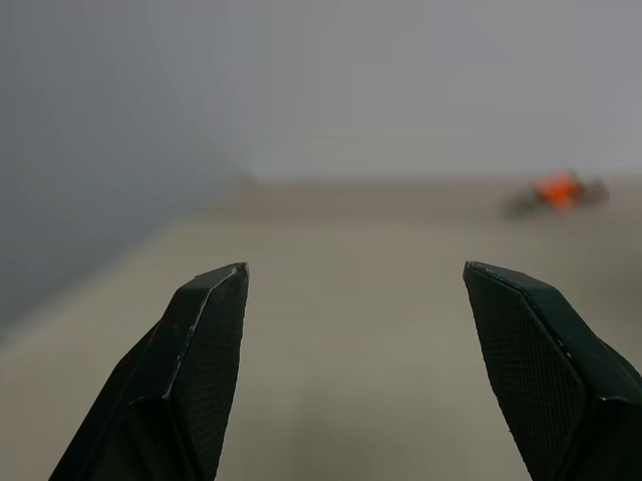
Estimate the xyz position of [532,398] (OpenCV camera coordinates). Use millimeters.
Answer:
(38, 28, 70)

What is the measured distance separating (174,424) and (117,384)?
0.011 meters

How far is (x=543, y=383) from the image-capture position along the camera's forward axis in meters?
0.067

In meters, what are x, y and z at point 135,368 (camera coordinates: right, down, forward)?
(-0.029, 0.020, 0.061)

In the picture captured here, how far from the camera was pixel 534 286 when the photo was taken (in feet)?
0.252

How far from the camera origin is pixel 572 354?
6.2 cm

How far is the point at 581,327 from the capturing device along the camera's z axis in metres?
0.067

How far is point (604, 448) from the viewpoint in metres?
0.058

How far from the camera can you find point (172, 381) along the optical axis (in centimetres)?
5.8

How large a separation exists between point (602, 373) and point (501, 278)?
0.090ft

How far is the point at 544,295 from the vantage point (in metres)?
0.074

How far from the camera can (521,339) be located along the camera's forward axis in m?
0.073

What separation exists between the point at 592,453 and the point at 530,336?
19 mm

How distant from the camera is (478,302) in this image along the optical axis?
0.094 m

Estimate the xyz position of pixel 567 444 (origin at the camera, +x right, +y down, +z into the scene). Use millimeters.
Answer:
(38, 32, 61)
